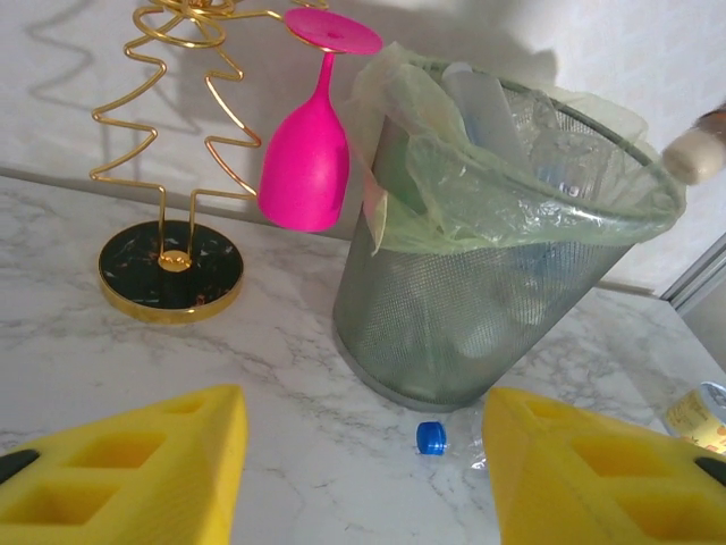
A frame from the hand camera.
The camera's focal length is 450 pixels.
The real-world distance between point (564, 162) and point (541, 132) is approximately 4.6 cm.
Relative to the camera, point (258, 81) sits at a depth of 51.8 cm.
The estimated depth of point (564, 162) from the camera is 46.3 cm.
Point (572, 150) is farther from the camera than point (202, 489) by 39.6 cm.
In this image, the depth of point (541, 132) is roughly 48.3 cm.
